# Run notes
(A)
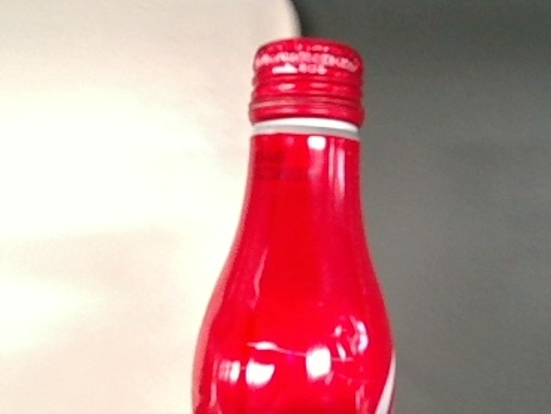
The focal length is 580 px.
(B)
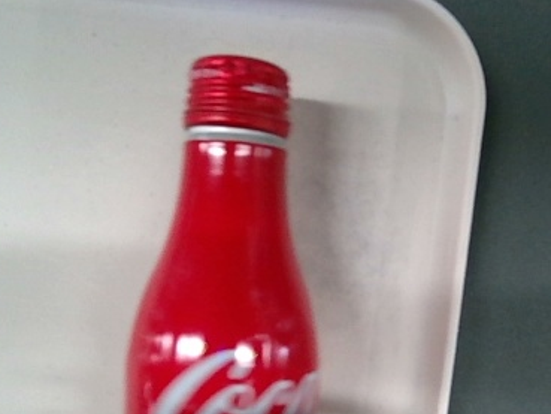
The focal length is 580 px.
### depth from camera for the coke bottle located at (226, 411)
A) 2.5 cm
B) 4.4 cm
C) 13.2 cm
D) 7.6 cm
C)

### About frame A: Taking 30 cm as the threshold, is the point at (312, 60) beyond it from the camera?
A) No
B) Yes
A)

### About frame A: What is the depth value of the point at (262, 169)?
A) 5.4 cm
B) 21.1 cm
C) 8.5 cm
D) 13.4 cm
D)

